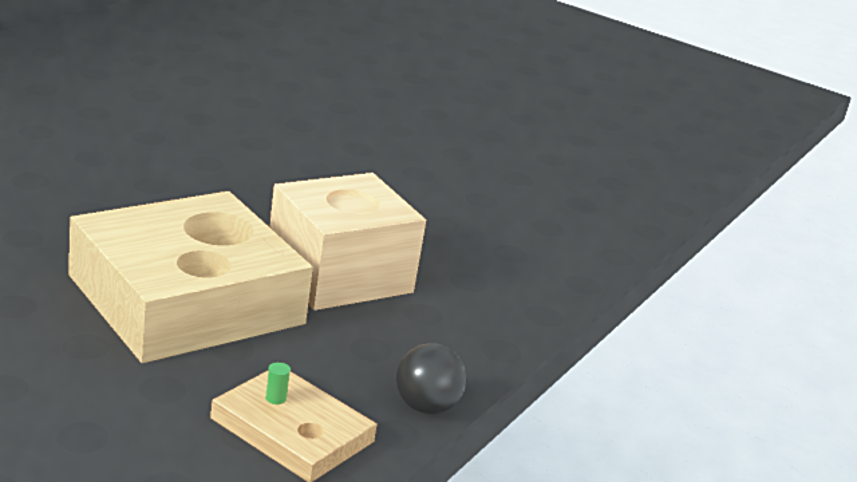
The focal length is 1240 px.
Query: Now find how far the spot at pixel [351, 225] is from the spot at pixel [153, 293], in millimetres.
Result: About 139 mm.
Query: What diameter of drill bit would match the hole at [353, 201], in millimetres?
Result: About 35 mm.
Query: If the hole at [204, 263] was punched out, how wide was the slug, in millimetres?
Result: About 32 mm.
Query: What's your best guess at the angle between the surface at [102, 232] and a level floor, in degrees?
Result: About 0 degrees.
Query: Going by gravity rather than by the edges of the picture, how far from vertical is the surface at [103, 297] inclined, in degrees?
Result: About 0 degrees.
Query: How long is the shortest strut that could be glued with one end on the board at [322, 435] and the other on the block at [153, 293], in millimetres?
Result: About 47 mm.
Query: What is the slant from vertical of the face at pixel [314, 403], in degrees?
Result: About 90 degrees.
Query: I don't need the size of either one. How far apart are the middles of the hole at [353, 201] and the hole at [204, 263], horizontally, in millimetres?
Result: About 117 mm.
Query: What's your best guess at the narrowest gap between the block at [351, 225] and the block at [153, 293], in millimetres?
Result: About 13 mm.
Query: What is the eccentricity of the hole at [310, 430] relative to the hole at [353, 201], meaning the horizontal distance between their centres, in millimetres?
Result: About 192 mm.
